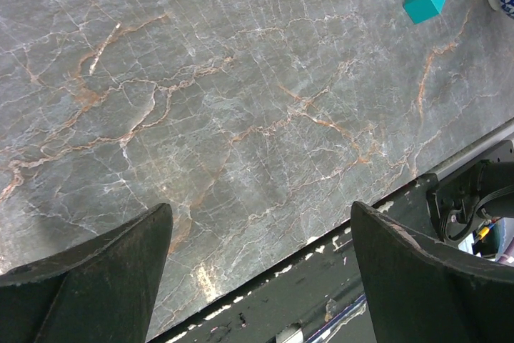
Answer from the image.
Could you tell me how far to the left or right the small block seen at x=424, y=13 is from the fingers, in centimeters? right by 16.0 cm
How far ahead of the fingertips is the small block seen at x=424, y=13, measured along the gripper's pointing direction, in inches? 8.9 in
